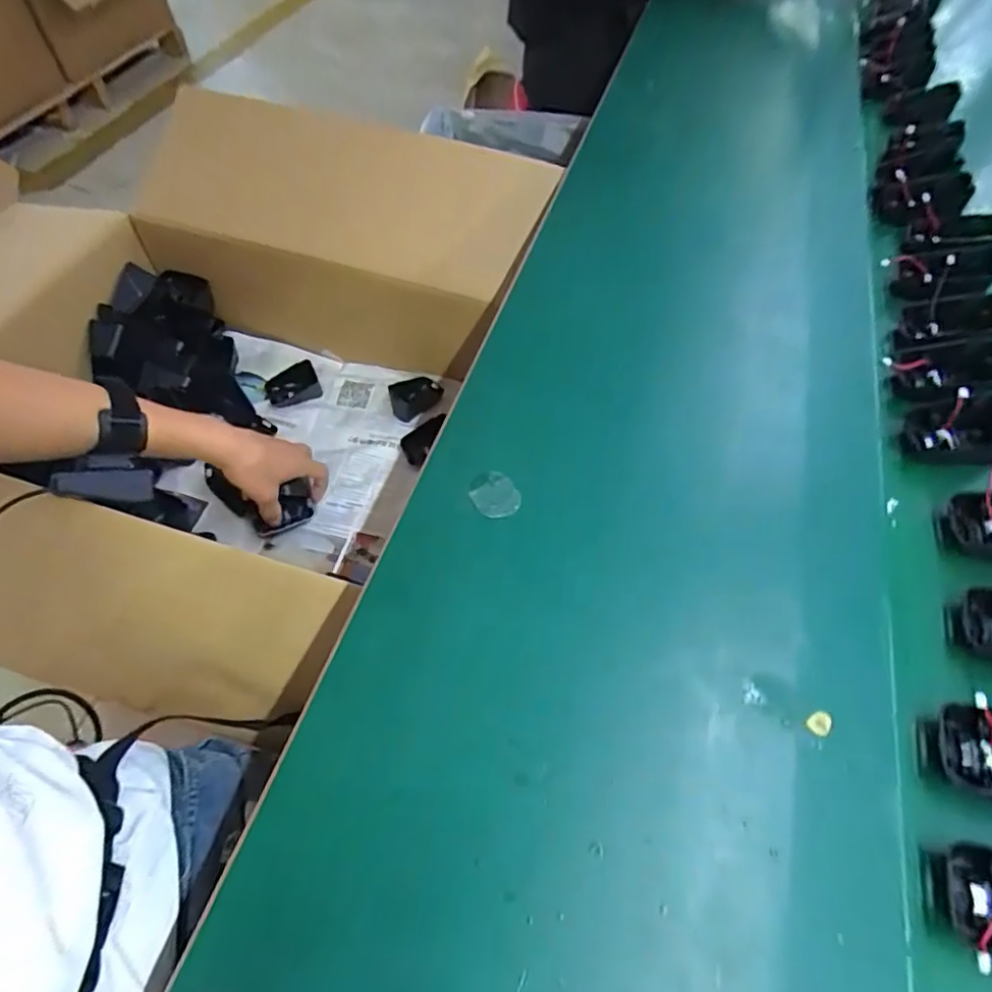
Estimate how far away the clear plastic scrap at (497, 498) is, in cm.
37.3
